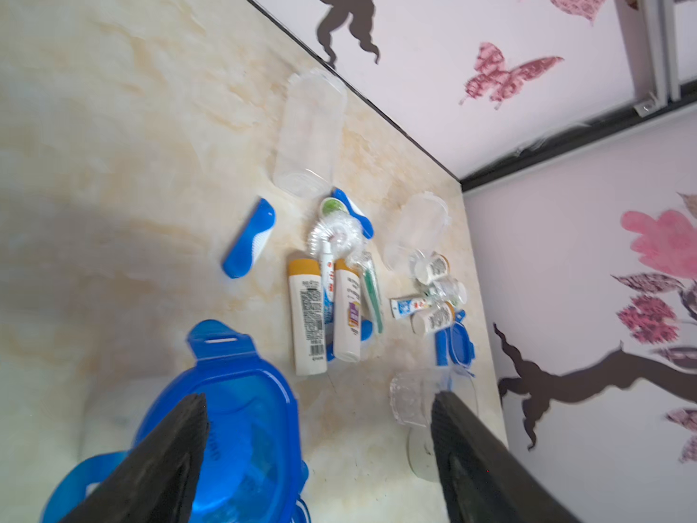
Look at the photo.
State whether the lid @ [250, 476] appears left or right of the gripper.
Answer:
Left
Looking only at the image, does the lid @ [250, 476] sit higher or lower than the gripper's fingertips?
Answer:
Lower
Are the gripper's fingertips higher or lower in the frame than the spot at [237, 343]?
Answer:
Lower
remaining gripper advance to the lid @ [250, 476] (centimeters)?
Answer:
Approximately 2.1 cm
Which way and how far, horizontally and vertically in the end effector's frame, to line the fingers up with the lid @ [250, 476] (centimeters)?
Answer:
3.0 cm left / 7.1 cm down
